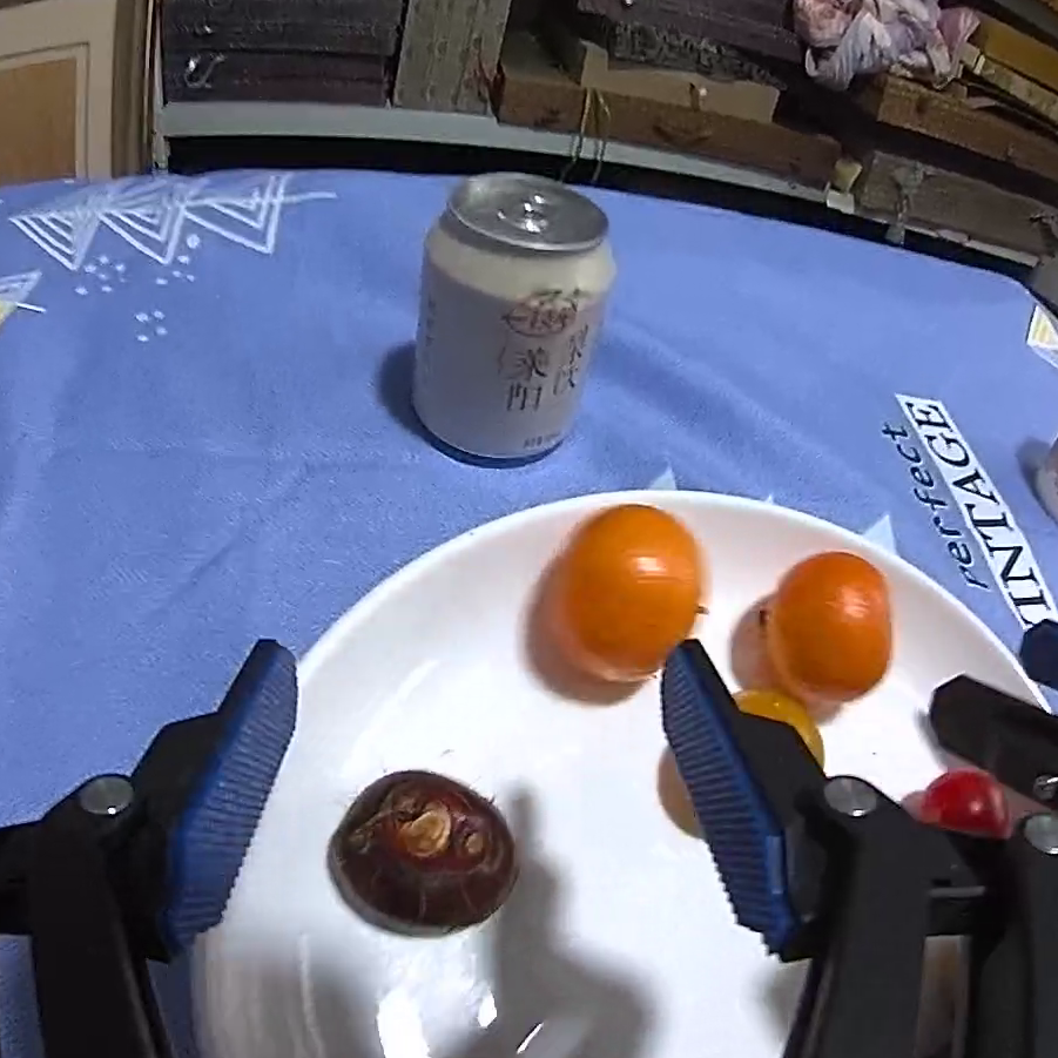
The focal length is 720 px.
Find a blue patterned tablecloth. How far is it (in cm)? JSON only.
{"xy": [17, 466], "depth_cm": 23.5}
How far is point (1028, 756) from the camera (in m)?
0.160
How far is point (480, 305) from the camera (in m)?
0.224
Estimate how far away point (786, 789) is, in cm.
7.5
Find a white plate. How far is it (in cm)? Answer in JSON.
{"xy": [439, 628], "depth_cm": 19.1}
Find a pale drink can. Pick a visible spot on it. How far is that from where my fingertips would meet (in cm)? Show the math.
Where the fingertips would meet: at (475, 664), depth ≈ 13.1 cm
Pale drink can: at (512, 319), depth ≈ 22.5 cm
Forward = object depth - fingertip depth = 22.5 - 13.1 = 9.4 cm
Right of the fingertips ≈ 1.2 cm
Down from the fingertips ≈ -8.4 cm
Straight-line distance = √(forward² + right² + down²) = √(9.4² + 1.2² + (-8.4)²) = 12.7 cm
